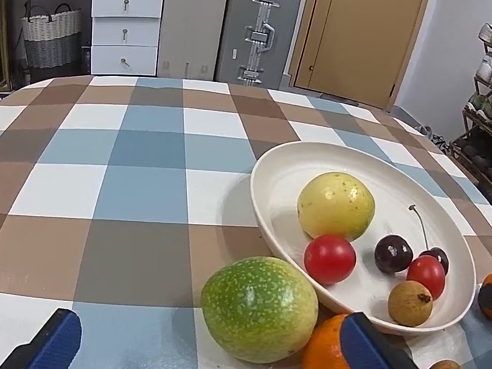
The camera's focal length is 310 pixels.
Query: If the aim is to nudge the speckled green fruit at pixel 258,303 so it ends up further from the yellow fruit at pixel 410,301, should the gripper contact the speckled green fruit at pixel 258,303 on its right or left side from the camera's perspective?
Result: Right.
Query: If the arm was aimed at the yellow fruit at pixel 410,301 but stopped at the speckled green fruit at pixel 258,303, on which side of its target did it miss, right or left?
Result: Left.
